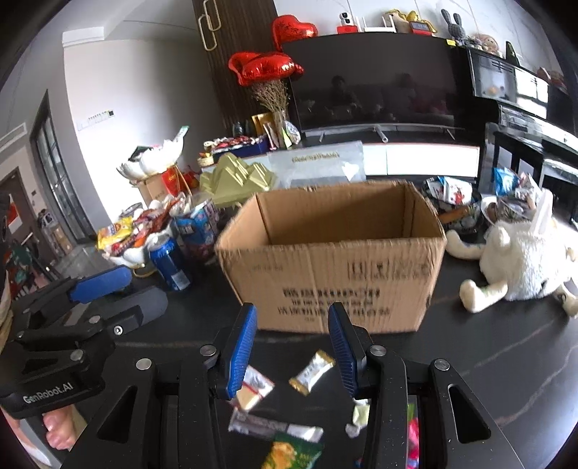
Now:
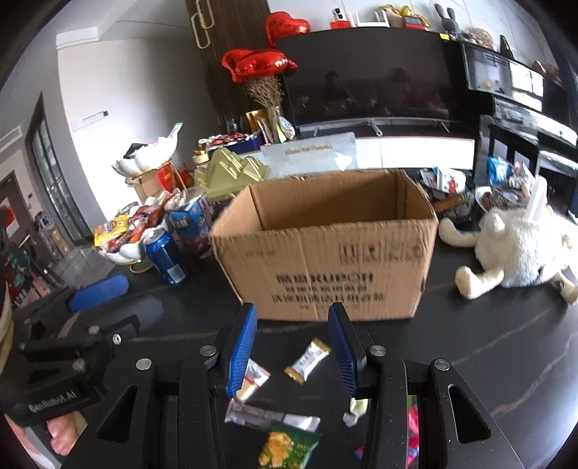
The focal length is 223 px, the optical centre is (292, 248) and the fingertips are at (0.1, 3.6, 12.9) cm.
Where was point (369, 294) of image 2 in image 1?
[374, 309]
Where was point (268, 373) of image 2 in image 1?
[272, 384]
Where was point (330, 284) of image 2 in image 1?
[336, 299]
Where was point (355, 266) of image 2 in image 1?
[363, 282]
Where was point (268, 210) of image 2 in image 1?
[275, 221]
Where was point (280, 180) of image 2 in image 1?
[287, 190]
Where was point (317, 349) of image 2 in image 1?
[321, 361]
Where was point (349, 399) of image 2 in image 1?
[352, 410]
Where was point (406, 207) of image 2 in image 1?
[414, 221]
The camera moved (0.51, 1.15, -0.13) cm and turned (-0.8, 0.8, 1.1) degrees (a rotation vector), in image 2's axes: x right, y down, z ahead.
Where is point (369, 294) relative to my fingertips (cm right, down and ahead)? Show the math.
Same point in image 1: (374, 309)
Lens distortion: too large to triangulate
Estimated depth ~ 23.1 cm
Right of the camera ~ 8.5 cm
Down from the camera ~ 5.1 cm
From the fingertips = (right, down, depth) - fingertips = (8.5, 5.1, 23.1) - (0.1, 3.6, 12.9) = (8.4, 1.5, 10.2) cm
Between the fingers? no
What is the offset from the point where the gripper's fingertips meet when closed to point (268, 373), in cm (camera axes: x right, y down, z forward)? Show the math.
Same point in image 1: (272, 384)
Lens distortion: too large to triangulate
Estimated depth ~ 24.5 cm
Right of the camera ~ -3.0 cm
Down from the camera ~ 15.6 cm
From the fingertips = (right, down, depth) - fingertips = (-3.0, 15.6, 24.5) - (0.1, 3.6, 12.9) = (-3.1, 12.0, 11.6) cm
Between the fingers? no
